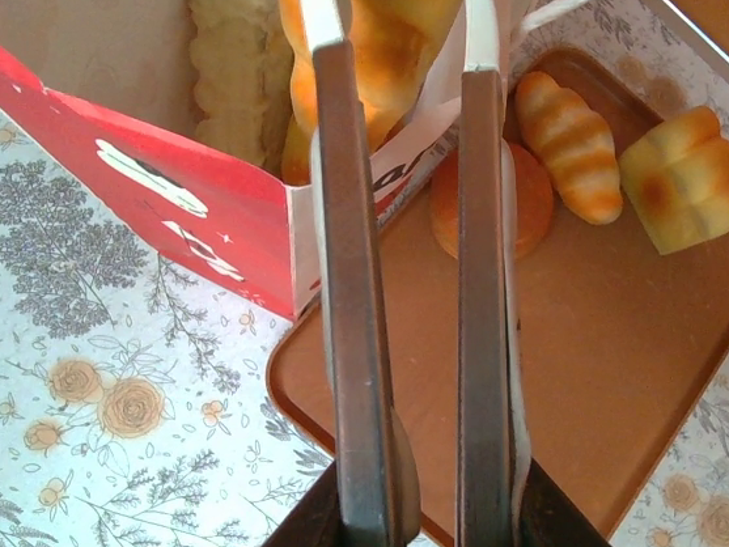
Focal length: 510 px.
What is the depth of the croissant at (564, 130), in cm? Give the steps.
Physical size ≈ 13.2 cm
Endpoints: (527, 73), (618, 214)
Size in the image = √((618 - 527)² + (214 - 73)²) = 168 px
Distance from the camera = focal length · physical size / size in the image = 510 · 13.2 / 168 = 40.1 cm
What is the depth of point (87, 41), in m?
0.20
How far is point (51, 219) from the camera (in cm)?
34.9
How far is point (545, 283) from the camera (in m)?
0.40
